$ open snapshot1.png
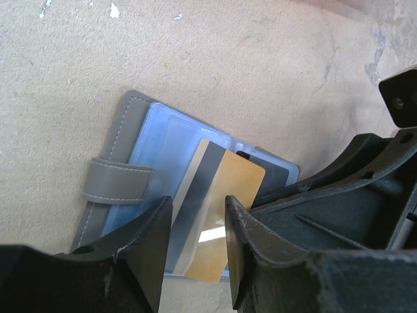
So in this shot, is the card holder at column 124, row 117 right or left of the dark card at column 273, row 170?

left

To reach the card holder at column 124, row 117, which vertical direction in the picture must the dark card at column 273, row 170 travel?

up

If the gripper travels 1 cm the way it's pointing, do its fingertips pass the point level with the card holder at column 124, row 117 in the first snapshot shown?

no

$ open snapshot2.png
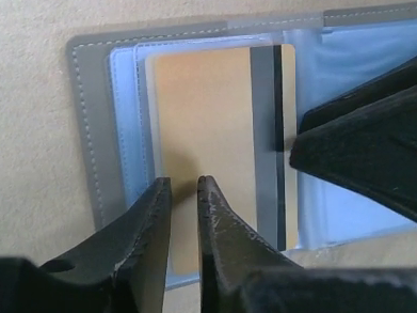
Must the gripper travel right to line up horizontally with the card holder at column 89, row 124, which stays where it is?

no

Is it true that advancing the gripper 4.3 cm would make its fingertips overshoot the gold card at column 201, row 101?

yes

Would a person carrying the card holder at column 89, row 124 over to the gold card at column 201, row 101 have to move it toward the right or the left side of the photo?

right

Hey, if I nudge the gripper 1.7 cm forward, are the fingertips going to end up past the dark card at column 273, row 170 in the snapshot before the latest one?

no

